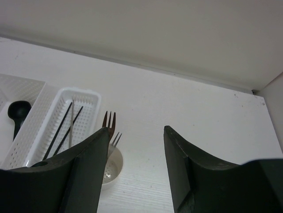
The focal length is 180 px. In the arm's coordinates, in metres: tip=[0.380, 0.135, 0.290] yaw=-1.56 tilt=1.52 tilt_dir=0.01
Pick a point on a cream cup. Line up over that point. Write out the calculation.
Cream cup: at (111, 168)
Going straight down, the gripper lands at: (118, 193)
Offset right in the image ≈ -0.020 m
Offset up in the image ≈ 0.047 m
Image right, in the arm's axes = (cos(yaw), sin(yaw)) = (cos(-1.56), sin(-1.56)) = (0.011, -1.000)
Image up, in the arm's axes = (-sin(yaw), cos(yaw)) = (1.000, 0.011)
Move = offset right · image right + offset up · image up = -0.020 · (0.011, -1.000) + 0.047 · (1.000, 0.011) = (0.047, 0.021) m
Goal = tip + move = (0.380, 0.135) + (0.047, 0.021) = (0.427, 0.156) m
Length of the move = √(0.047² + 0.021²) = 0.051 m
Already lined up (within 0.02 m)? 0.051 ≥ 0.02, so no
